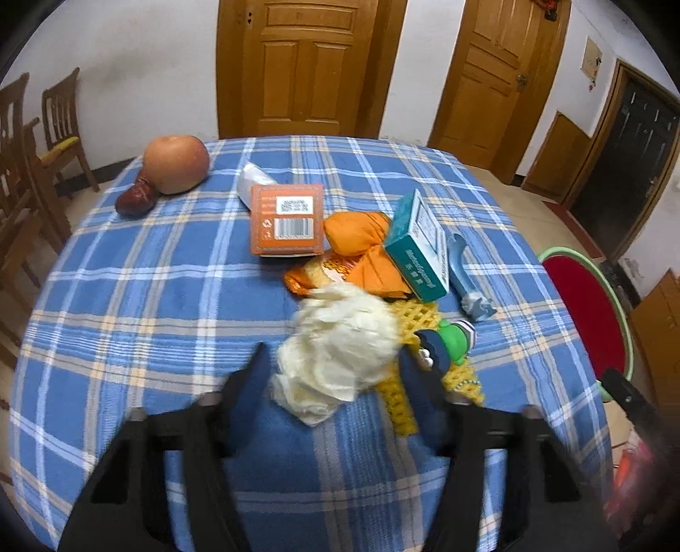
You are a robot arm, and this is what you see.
(1) need width of the orange box
Round it. Tell me briefly.
Solution: Probably around 4 cm.
(2) How far back from the lens is the orange box? Round it. Answer in a sentence.
Solution: It's 15 cm away.
